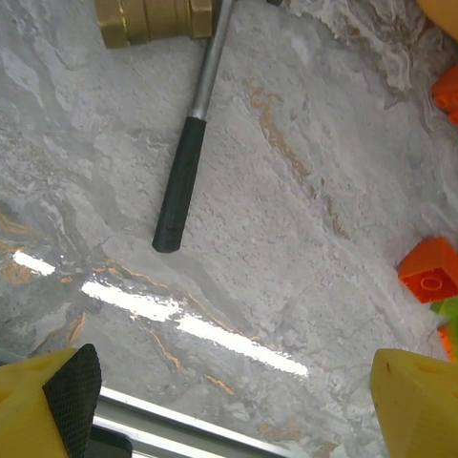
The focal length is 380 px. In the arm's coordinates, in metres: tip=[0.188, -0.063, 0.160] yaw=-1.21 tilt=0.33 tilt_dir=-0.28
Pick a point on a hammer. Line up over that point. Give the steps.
Hammer: at (180, 183)
Where the gripper would land: (184, 241)
Gap right in the image ≈ -0.003 m
Gap up in the image ≈ 0.037 m
Image right, in the arm's axes = (cos(yaw), sin(yaw)) = (cos(-1.21), sin(-1.21)) = (0.353, -0.936)
Image up, in the arm's axes = (-sin(yaw), cos(yaw)) = (0.936, 0.353)
Move = gap right · image right + gap up · image up = -0.003 · (0.353, -0.936) + 0.037 · (0.936, 0.353) = (0.034, 0.016) m
Target = tip + move = (0.188, -0.063) + (0.034, 0.016) = (0.222, -0.047) m
Length of the move = √(0.034² + 0.016²) = 0.038 m
Lined up already (within 0.02 m)? 0.038 ≥ 0.02, so no
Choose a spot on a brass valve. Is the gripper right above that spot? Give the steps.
Brass valve: at (130, 23)
Where the gripper would land: (184, 241)
Gap right in the image ≈ -0.027 m
Gap up in the image ≈ 0.116 m
Image right, in the arm's axes = (cos(yaw), sin(yaw)) = (cos(-1.21), sin(-1.21)) = (0.353, -0.936)
Image up, in the arm's axes = (-sin(yaw), cos(yaw)) = (0.936, 0.353)
Move = gap right · image right + gap up · image up = -0.027 · (0.353, -0.936) + 0.116 · (0.936, 0.353) = (0.099, 0.066) m
Target = tip + move = (0.188, -0.063) + (0.099, 0.066) = (0.287, 0.003) m
Length of the move = √(0.099² + 0.066²) = 0.119 m
Lined up (within 0.02 m)? 0.119 ≥ 0.02, so no
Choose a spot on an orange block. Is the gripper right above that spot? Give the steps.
Orange block: at (430, 271)
Where the gripper would land: (184, 241)
Gap right in the image ≈ 0.164 m
Gap up in the image ≈ -0.024 m
Image right, in the arm's axes = (cos(yaw), sin(yaw)) = (cos(-1.21), sin(-1.21)) = (0.353, -0.936)
Image up, in the arm's axes = (-sin(yaw), cos(yaw)) = (0.936, 0.353)
Move = gap right · image right + gap up · image up = 0.164 · (0.353, -0.936) + (-0.024) · (0.936, 0.353) = (0.035, -0.162) m
Target = tip + move = (0.188, -0.063) + (0.035, -0.162) = (0.223, -0.225) m
Length of the move = √(0.035² + (-0.162)²) = 0.166 m
Lined up (within 0.02 m)? 0.166 ≥ 0.02, so no
